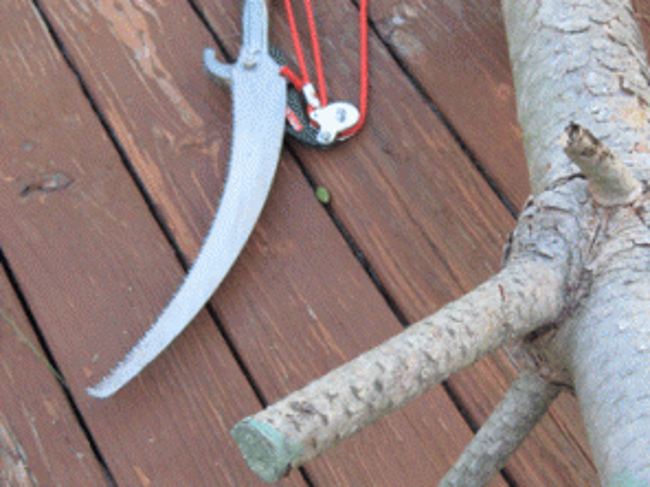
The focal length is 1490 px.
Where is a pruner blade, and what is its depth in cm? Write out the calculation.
Location: (233, 198)
Opposite edges: (106, 395), (264, 1)
Apparent span = sqrt((264 - 106)^2 + (395 - 1)^2) = 424 px
Physical span: about 36.4 cm
Distance from the camera = focal length * physical span / apparent span = 1490 * 36.4 / 424 = 127.9 cm
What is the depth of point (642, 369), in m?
0.860
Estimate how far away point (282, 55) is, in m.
1.348
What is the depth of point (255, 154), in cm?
128.2
